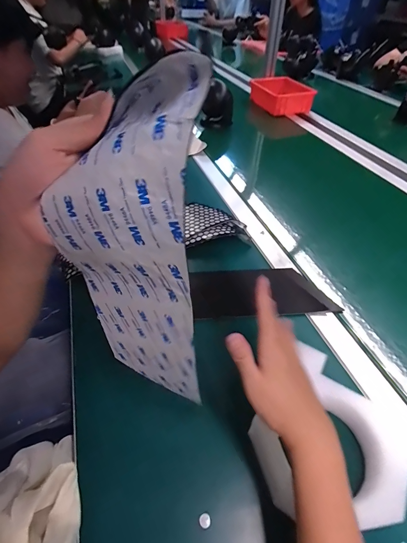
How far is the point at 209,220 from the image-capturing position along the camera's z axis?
586mm

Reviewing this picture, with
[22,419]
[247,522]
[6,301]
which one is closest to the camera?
[6,301]

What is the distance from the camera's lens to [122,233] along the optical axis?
0.170 meters

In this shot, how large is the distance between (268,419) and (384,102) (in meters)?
1.613

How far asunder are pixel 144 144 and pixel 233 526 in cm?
35.8

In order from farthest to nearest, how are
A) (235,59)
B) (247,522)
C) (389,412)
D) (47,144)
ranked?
(235,59)
(389,412)
(247,522)
(47,144)

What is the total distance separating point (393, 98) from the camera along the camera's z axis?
1.348m

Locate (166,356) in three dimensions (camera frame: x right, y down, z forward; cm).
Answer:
(-3.3, 7.5, 26.2)

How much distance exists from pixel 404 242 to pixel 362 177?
13.28 inches

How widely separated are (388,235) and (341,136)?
19.22 inches

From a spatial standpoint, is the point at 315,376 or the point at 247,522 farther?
the point at 315,376

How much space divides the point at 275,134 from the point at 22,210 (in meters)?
1.212

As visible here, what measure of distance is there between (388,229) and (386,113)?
1.758ft

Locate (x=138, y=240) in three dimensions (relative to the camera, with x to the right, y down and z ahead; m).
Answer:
(-0.037, -0.017, 0.168)

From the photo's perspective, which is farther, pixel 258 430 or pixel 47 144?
pixel 258 430

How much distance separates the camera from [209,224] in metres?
0.580

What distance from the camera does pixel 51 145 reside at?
17.5 centimetres

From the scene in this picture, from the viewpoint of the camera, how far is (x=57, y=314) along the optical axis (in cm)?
85.3

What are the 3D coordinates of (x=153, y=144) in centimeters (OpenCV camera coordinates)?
(-2.4, -5.9, 13.9)

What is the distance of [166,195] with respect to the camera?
143mm

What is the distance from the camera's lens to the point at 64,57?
1359 millimetres

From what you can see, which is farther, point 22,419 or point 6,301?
point 22,419

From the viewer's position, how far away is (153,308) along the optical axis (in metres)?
0.223
